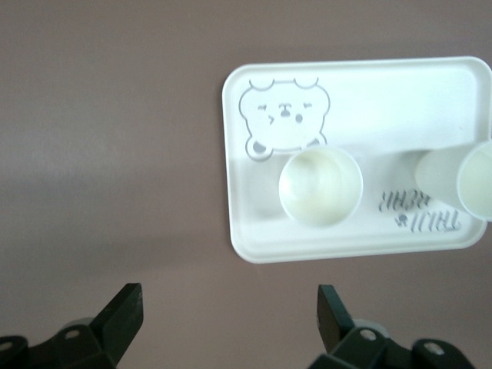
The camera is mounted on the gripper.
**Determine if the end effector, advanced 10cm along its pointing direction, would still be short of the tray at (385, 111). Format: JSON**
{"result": true}

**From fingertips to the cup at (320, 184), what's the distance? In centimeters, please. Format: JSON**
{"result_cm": 21.7}

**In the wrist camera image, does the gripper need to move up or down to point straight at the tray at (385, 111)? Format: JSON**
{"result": "up"}

